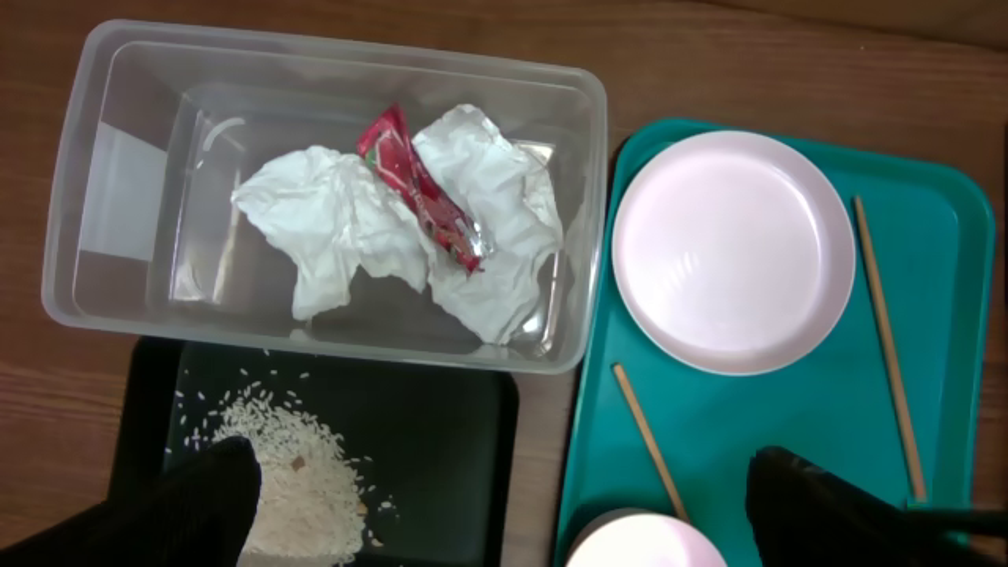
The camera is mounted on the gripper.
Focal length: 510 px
the plate - width (mm) = 190
viewer distance to the red sauce packet (mm) = 367
